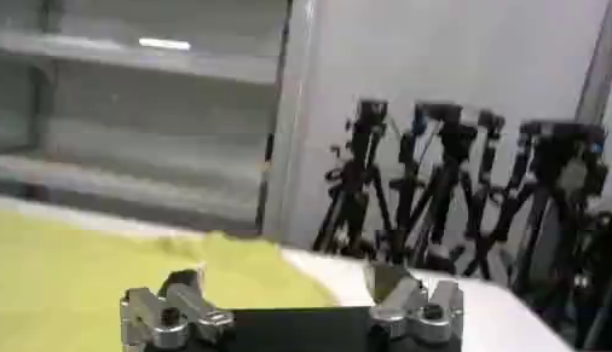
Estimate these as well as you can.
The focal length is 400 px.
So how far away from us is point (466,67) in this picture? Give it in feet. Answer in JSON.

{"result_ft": 5.0}

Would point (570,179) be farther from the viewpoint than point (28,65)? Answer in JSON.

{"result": false}

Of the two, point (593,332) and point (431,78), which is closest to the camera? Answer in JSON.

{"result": "point (593,332)"}

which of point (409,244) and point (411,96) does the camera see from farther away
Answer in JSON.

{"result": "point (411,96)"}

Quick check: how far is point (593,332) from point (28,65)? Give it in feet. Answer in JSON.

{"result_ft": 6.4}

